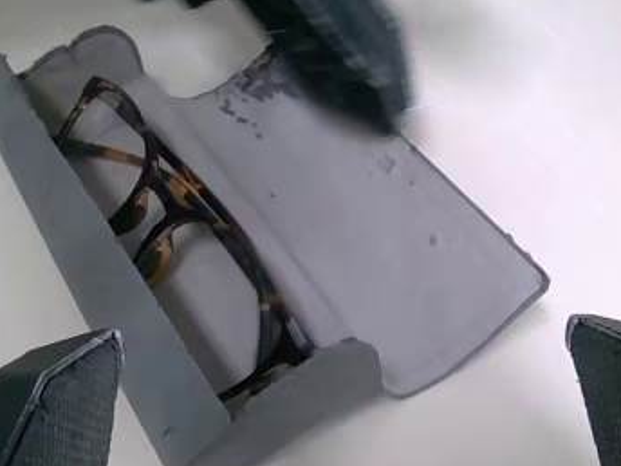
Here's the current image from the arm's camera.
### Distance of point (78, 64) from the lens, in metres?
0.266 metres, roughly.

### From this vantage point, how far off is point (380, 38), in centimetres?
The depth is 22.6 centimetres.

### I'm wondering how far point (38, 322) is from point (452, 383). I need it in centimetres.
It's about 12.1 centimetres.

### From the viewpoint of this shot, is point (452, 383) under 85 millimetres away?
no

